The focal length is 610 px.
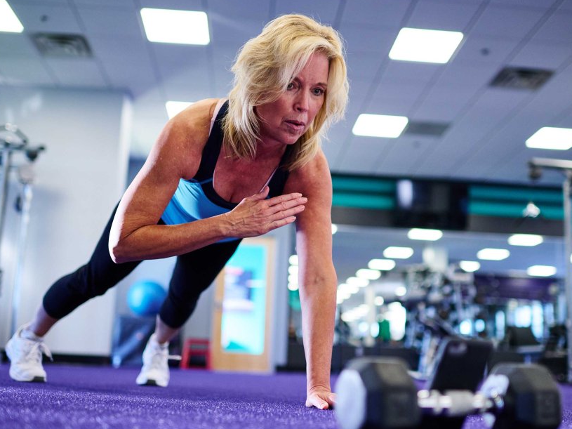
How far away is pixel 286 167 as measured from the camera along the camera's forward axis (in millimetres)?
1624

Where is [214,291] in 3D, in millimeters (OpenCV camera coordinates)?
(-966, 1035, 8313)

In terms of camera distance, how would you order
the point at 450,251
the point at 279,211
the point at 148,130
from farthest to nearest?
the point at 450,251 → the point at 148,130 → the point at 279,211

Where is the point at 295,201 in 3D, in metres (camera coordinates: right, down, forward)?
(0.02, -0.03, 1.48)

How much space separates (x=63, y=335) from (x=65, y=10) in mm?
3103

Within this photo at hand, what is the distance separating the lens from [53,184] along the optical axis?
21.3 ft

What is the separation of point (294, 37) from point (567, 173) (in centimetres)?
542

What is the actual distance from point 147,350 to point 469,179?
732 centimetres

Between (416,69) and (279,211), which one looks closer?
(279,211)

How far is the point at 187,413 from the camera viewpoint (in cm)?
118

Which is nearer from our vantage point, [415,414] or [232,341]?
[415,414]

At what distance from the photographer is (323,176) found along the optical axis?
1.68 meters

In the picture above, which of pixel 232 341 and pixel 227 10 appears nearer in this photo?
pixel 227 10

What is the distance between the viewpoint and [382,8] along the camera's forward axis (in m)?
4.69

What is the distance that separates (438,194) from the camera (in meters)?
8.85

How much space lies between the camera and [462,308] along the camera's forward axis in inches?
286

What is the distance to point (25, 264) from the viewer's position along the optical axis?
6.27 meters

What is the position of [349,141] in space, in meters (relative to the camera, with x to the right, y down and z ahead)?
(0.78, -0.90, 7.54)

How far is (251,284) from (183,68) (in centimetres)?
367

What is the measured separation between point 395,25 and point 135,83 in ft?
9.40

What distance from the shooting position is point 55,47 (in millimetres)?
5737

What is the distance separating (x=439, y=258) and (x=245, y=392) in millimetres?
9645

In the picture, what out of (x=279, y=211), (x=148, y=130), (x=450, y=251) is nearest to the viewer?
(x=279, y=211)
